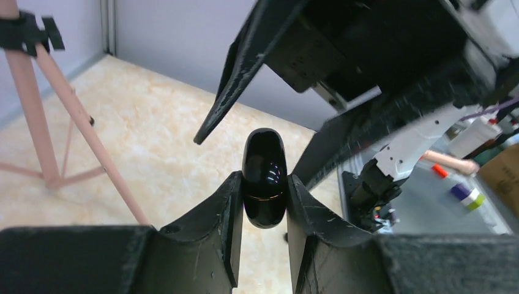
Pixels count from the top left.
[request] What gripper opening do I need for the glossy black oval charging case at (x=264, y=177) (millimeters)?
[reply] 22 mm
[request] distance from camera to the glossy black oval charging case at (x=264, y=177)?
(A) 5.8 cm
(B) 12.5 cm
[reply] (B) 12.5 cm
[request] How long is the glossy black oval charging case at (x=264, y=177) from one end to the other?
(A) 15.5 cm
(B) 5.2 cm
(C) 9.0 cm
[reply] (B) 5.2 cm
